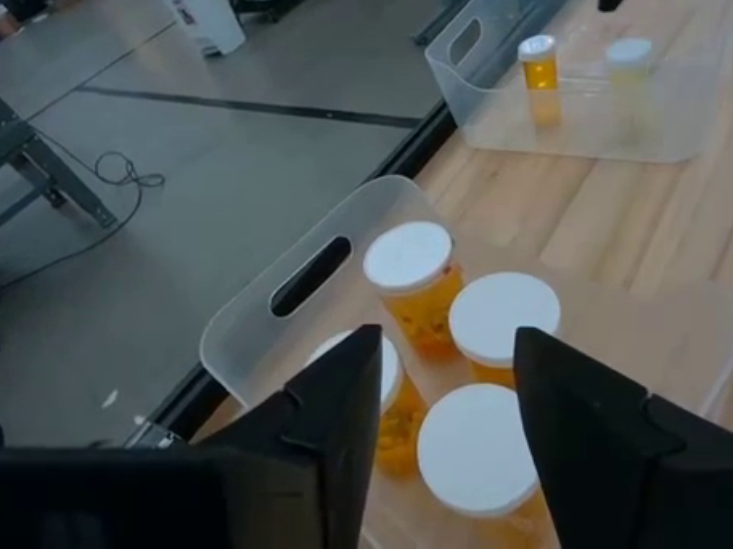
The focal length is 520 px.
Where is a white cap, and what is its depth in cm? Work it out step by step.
Pixel: (476, 461)
Edges: (457, 388), (490, 517)
Span in pixels = √((490 − 457)² + (517 − 388)²) = 133 px
Real span ≈ 4.9 cm
Depth = focal length × real span / span in pixels = 520 × 4.9 / 133 = 19.2 cm
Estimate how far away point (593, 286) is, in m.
0.301
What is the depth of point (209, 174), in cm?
248.4
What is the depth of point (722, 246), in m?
0.290
